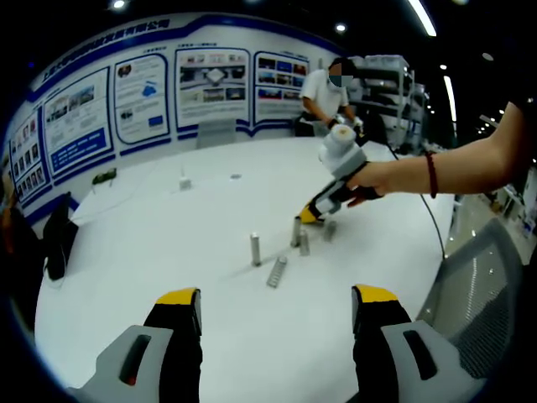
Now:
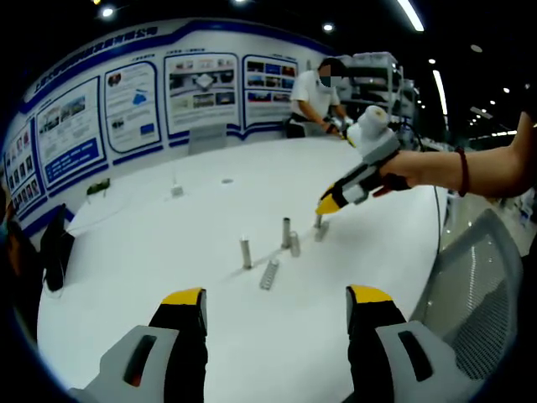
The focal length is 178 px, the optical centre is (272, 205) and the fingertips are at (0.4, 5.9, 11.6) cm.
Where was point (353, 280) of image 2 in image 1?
[360, 280]
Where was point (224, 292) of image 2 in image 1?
[230, 289]
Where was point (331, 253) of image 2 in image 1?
[340, 253]
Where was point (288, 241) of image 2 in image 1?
[297, 239]
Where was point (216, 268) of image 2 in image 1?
[221, 265]
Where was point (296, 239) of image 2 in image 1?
[306, 238]
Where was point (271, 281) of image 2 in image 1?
[278, 279]
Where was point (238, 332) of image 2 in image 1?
[243, 329]
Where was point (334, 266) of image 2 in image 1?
[342, 267]
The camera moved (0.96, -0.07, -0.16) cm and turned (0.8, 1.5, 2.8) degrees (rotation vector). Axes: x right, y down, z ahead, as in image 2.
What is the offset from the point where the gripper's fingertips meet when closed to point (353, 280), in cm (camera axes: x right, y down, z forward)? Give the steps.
In image 1: (360, 280)
Lens distortion: too large to triangulate
Estimated depth ≈ 23.4 cm
Right of the camera ≈ 12.3 cm
Down from the camera ≈ 11.3 cm
Offset = (right, down, depth) - fingertips = (12.3, 11.3, 23.4) - (0.4, 5.9, 11.6) = (11.9, 5.4, 11.8) cm
Between the fingers? no
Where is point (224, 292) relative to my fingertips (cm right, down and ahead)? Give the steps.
In image 1: (230, 289)
Lens distortion: too large to triangulate
Estimated depth ≈ 22.5 cm
Right of the camera ≈ -6.9 cm
Down from the camera ≈ 12.3 cm
Offset = (right, down, depth) - fingertips = (-6.9, 12.3, 22.5) - (0.4, 5.9, 11.6) = (-7.3, 6.4, 10.9) cm
Between the fingers? no
